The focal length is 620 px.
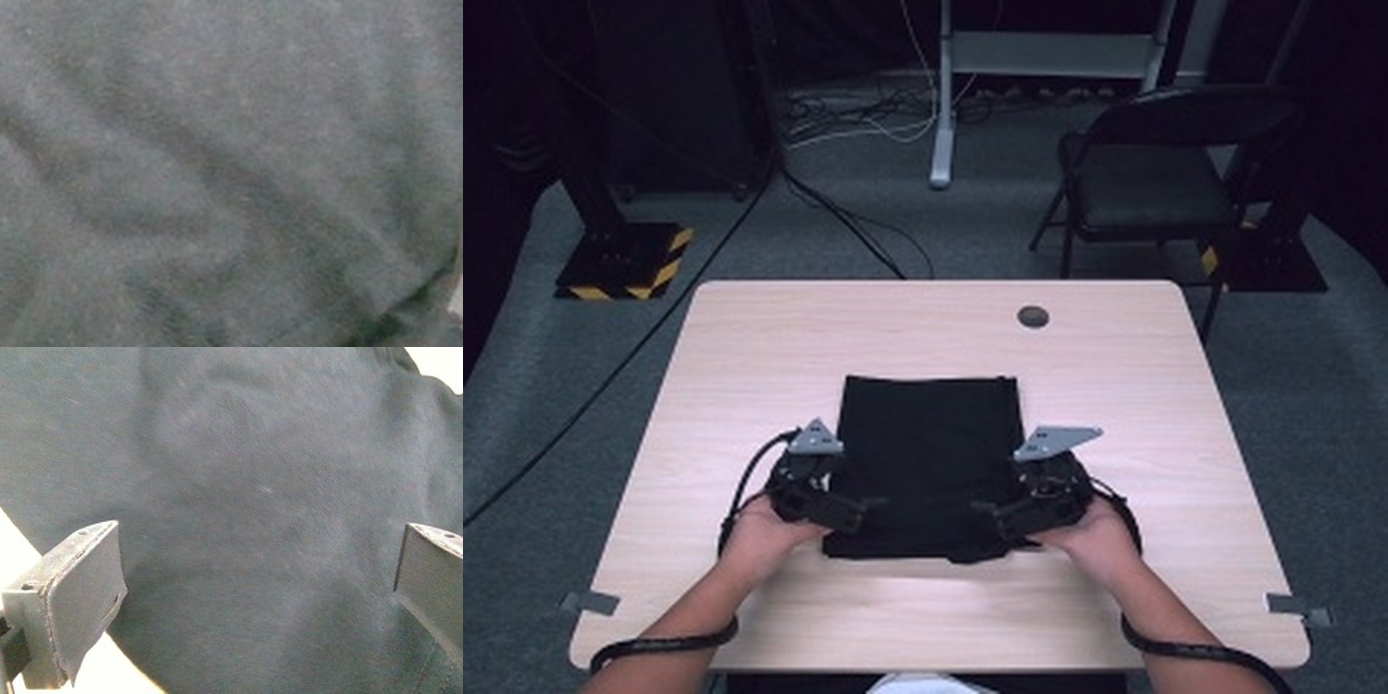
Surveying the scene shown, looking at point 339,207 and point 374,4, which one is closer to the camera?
point 339,207

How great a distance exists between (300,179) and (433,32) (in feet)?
0.168

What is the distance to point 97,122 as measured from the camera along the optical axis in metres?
0.148

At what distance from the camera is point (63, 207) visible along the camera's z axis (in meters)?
0.134

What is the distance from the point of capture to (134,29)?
162 mm

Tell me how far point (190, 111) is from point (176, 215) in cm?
2.9

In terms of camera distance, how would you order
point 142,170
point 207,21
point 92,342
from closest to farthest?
point 92,342
point 142,170
point 207,21

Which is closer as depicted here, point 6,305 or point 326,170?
point 6,305

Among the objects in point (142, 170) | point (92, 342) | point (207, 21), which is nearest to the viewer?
point (92, 342)

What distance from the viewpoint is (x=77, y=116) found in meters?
0.148

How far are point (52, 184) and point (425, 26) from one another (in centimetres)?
9.9

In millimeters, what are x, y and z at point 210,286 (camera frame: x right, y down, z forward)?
(-4, 22, 120)

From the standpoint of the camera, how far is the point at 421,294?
122 mm

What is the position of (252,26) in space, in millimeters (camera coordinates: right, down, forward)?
(5, -39, 163)

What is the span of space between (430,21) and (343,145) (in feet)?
0.134

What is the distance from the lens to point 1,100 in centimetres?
15.1

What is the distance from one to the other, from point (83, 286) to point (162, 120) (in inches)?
1.82

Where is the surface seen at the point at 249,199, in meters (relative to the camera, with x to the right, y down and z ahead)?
(0.004, 0.006, 0.137)

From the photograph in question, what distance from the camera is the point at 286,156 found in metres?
0.146

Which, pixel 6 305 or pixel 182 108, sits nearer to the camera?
pixel 6 305

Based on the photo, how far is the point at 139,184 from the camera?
13.7 cm

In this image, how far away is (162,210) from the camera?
0.132 m

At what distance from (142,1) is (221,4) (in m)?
0.022
